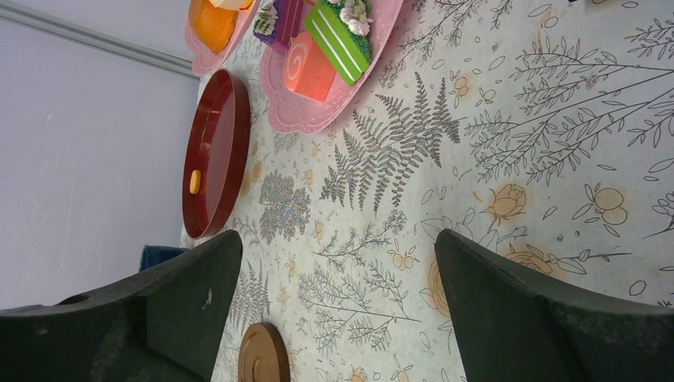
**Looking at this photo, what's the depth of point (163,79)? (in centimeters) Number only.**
84.3

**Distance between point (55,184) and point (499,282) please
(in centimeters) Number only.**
87.3

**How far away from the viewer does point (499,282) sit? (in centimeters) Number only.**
9.0

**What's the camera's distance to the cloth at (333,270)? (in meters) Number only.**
0.301

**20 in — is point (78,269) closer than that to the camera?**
Nope.

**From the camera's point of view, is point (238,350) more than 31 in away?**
Nope.

